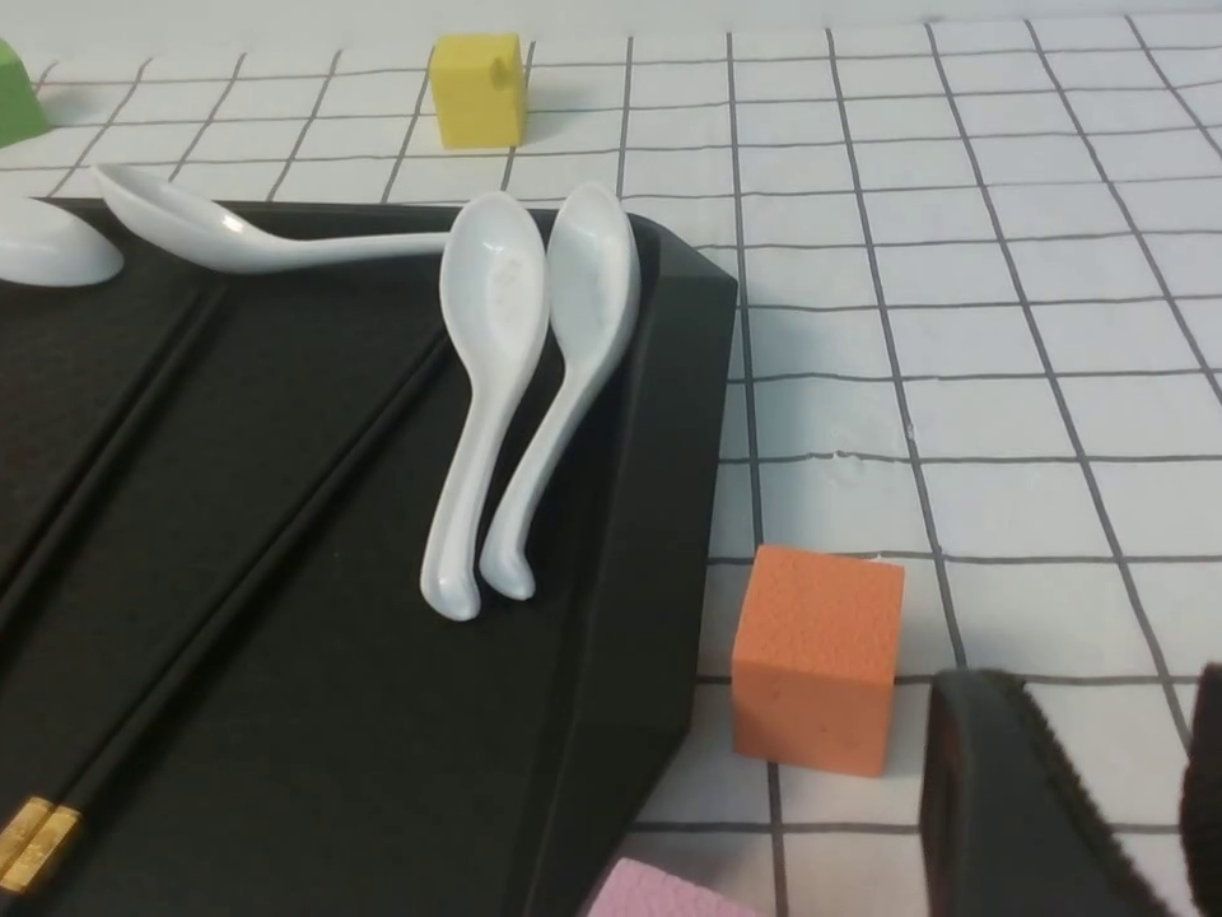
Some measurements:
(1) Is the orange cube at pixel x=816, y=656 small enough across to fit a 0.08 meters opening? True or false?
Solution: true
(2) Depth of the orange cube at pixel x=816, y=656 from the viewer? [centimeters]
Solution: Close to 26.9 centimeters.
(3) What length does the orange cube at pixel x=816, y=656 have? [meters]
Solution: I'd say 0.053 meters.
